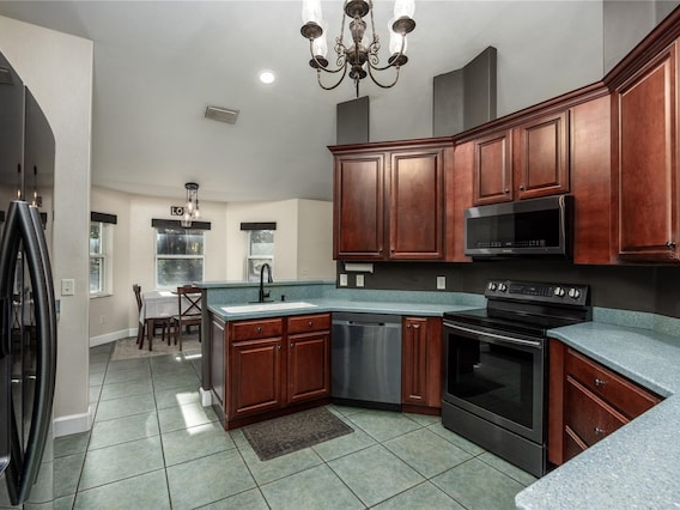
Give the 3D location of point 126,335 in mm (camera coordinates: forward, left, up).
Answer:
(5517, 3541, -1337)

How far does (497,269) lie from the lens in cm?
296

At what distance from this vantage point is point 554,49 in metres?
2.62

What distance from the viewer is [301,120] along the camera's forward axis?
13.3 feet

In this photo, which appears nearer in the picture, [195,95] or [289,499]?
[289,499]

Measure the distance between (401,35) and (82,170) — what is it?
2.34 m

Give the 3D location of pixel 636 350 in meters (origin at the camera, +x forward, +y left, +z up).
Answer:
(1.65, -1.39, -0.45)

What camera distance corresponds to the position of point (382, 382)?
285 cm

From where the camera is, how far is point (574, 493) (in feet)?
2.07

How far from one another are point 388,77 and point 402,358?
2.46 metres

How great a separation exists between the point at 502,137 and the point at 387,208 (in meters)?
1.07

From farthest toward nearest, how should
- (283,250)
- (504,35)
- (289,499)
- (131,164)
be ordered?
(283,250), (131,164), (504,35), (289,499)

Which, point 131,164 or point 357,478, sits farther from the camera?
point 131,164

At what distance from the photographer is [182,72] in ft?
9.80

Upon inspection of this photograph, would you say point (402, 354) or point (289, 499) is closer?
point (289, 499)

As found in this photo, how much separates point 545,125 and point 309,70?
1970 mm

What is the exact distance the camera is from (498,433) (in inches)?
89.0

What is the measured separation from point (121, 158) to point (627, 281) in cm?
529

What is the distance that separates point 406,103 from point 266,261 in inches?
158

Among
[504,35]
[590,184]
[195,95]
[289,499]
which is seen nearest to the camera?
[289,499]

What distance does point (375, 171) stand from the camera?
3.20 m

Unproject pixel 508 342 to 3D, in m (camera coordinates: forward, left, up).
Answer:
(2.19, -1.06, -0.56)

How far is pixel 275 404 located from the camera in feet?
8.87
